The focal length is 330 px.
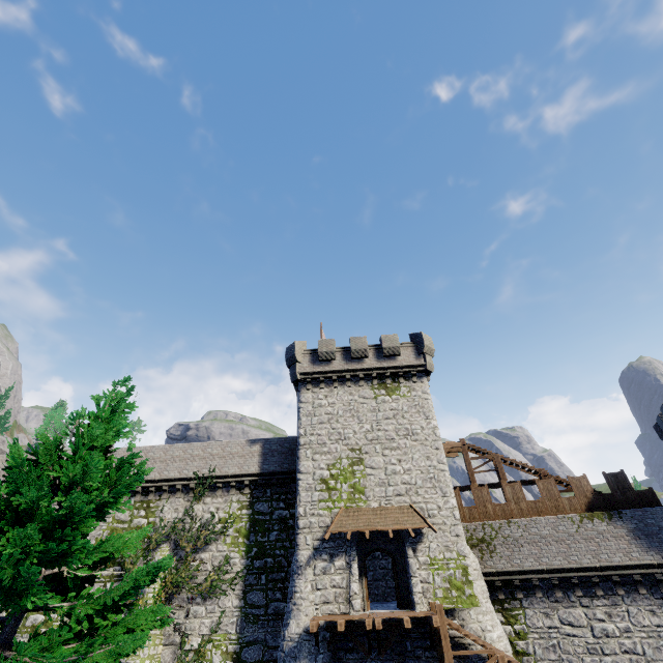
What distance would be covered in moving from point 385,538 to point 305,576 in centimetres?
513

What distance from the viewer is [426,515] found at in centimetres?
1984

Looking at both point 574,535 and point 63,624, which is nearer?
point 63,624

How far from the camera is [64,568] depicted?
19.7 ft

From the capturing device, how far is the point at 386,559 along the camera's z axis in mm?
25234

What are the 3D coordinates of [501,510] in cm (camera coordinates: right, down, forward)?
(1112, 1166, 2162)

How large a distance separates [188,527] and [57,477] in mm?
20359

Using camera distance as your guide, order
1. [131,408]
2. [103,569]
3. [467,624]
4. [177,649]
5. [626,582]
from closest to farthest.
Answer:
[103,569]
[131,408]
[467,624]
[626,582]
[177,649]

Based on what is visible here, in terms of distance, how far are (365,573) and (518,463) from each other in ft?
42.4

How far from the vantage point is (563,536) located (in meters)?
19.5

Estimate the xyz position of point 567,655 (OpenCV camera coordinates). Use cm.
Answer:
(1226, 1685, 1725)

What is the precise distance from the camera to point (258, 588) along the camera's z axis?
20.7m

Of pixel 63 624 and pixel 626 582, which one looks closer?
pixel 63 624

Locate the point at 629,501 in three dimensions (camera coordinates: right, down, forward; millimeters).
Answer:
(17856, 10217, 19875)

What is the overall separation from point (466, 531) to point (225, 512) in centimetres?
1622

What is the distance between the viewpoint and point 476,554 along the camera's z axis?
2028cm

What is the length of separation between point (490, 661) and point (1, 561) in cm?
1932

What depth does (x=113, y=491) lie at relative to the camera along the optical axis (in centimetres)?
639

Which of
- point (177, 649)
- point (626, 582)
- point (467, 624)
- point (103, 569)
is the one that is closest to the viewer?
point (103, 569)

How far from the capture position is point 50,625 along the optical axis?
20266 millimetres

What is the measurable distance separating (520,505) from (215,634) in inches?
798

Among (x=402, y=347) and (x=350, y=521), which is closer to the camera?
(x=350, y=521)

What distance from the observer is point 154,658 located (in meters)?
18.8
